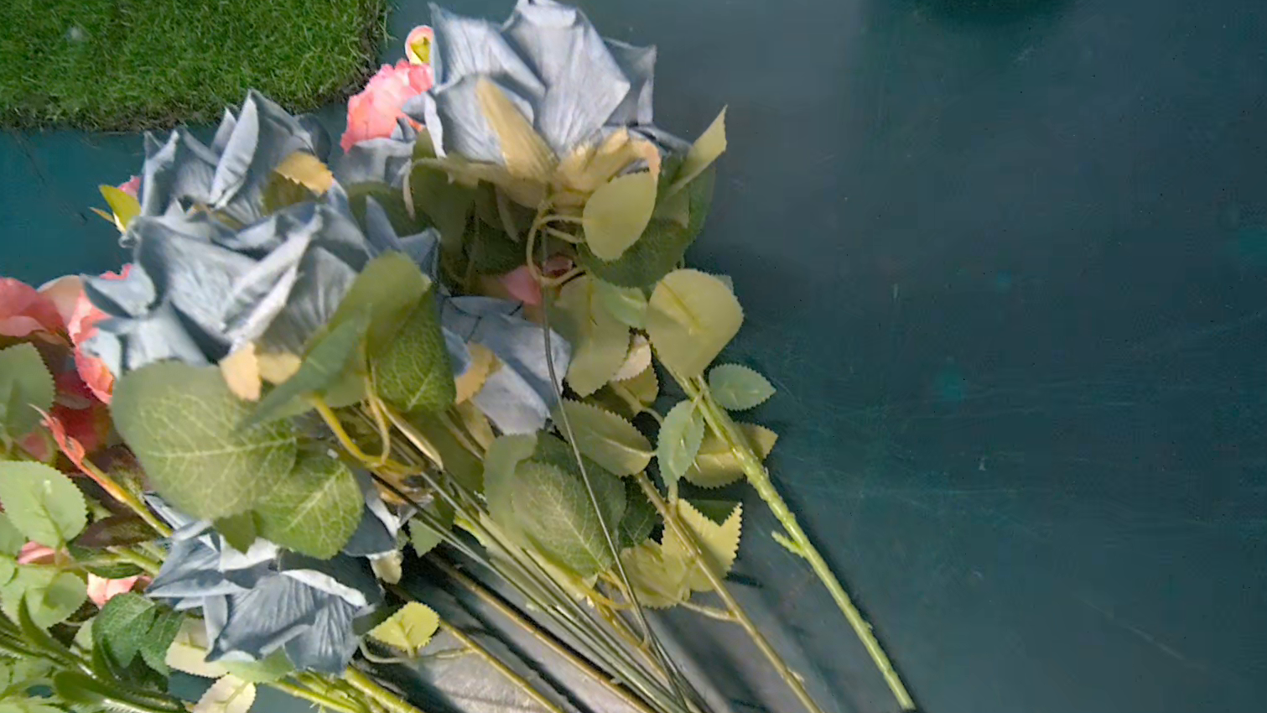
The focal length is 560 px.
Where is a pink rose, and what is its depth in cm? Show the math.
Location: (401, 80)
Opposite edges: (343, 148), (414, 64)
Apparent size = √((414 − 343)² + (148 − 64)²) = 110 px
True size ≈ 4.6 cm
Distance = focal length × true size / apparent size = 560 × 4.6 / 110 = 23.4 cm
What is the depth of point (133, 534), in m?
0.222
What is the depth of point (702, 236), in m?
0.270
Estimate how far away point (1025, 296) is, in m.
0.233
